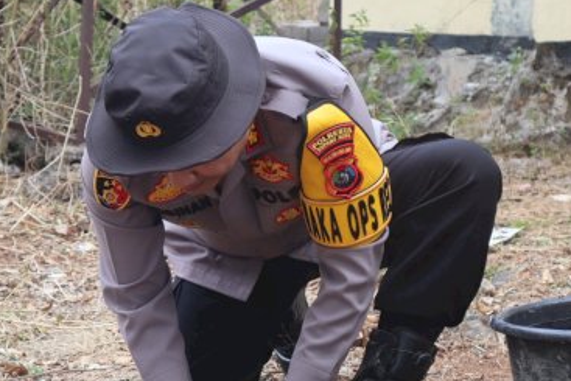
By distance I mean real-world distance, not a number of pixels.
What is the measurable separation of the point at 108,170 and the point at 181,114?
0.60 ft

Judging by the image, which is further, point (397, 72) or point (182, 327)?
point (397, 72)

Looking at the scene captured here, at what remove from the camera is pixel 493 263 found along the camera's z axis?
480 centimetres

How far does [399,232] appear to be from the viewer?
2.94 metres

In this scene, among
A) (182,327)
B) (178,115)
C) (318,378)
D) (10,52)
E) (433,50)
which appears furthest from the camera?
(433,50)

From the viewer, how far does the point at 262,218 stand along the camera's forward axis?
2.77m

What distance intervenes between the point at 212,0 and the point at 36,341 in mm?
3839

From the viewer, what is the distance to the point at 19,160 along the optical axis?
6742 mm

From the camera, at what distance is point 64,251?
529 centimetres

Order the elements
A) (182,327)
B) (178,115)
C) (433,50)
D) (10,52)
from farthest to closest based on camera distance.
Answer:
1. (433,50)
2. (10,52)
3. (182,327)
4. (178,115)

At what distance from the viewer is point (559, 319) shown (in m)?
2.51

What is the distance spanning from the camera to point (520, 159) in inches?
284

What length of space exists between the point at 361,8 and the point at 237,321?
16.8 feet

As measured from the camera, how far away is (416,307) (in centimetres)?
287

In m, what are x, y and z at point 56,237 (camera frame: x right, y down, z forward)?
(-1.04, 0.21, 5.49)

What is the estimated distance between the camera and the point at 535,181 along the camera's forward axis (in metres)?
6.51

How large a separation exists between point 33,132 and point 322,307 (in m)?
4.11

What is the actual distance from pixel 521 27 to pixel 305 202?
5026 millimetres

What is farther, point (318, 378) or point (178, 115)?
point (318, 378)

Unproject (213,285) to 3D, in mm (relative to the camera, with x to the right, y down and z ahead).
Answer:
(-183, 243, 3105)

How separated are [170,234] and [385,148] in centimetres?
64

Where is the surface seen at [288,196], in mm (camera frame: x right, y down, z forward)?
(7, 14, 2676)

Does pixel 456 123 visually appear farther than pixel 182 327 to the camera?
Yes
